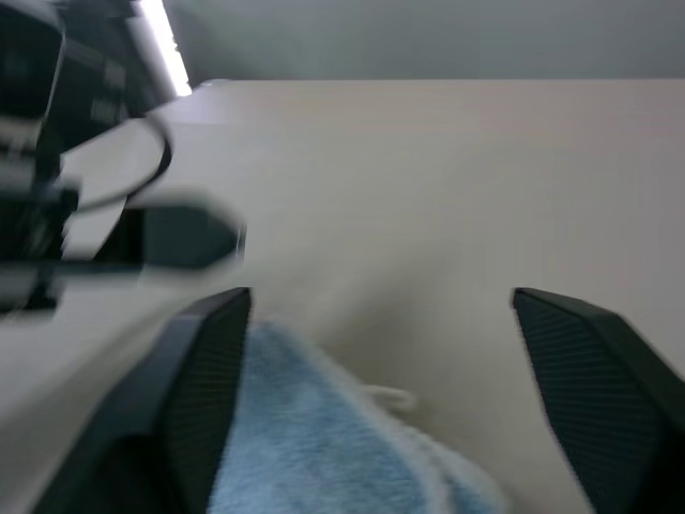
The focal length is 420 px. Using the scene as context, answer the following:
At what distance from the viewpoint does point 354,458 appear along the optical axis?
181 mm

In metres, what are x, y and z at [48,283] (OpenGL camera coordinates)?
(-0.112, -0.010, -0.164)

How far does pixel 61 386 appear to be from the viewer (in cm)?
26.5

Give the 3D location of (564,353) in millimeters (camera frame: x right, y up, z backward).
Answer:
(44, -19, -82)

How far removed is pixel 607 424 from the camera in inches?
2.74

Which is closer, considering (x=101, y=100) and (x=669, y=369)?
(x=669, y=369)

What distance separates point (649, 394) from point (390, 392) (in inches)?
6.26

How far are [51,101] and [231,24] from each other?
0.89 metres

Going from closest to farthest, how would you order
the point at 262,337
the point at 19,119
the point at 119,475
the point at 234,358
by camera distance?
the point at 119,475
the point at 234,358
the point at 19,119
the point at 262,337

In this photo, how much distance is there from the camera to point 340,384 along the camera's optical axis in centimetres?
21.0

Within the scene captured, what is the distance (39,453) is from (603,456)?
0.28 m

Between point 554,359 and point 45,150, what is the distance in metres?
0.18

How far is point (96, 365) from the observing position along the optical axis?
273 millimetres

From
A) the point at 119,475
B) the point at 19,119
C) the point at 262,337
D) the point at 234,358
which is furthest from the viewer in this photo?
the point at 262,337

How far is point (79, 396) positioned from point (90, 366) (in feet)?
0.07

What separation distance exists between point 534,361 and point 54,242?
0.555ft

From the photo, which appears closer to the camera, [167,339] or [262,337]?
[167,339]

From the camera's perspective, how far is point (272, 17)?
86.7cm

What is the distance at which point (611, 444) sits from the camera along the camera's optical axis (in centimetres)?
6.9

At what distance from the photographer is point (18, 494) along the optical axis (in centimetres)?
22.0

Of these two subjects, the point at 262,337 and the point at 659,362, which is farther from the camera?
the point at 262,337

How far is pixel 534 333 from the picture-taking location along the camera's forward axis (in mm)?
94

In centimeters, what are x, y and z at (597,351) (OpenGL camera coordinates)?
(4.5, -1.6, -7.1)
